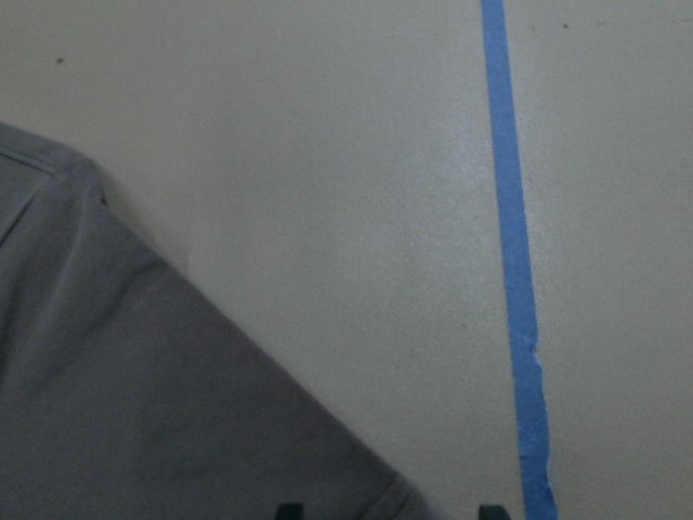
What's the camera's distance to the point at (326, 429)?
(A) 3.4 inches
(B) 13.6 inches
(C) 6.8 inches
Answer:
C
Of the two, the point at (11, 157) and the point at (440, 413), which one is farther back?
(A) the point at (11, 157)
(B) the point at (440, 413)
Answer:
A
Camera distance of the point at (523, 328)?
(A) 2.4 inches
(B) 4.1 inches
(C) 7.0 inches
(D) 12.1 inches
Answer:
C
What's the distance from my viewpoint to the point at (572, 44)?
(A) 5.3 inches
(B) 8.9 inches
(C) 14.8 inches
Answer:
B
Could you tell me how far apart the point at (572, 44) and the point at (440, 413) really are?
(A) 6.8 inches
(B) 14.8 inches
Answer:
A
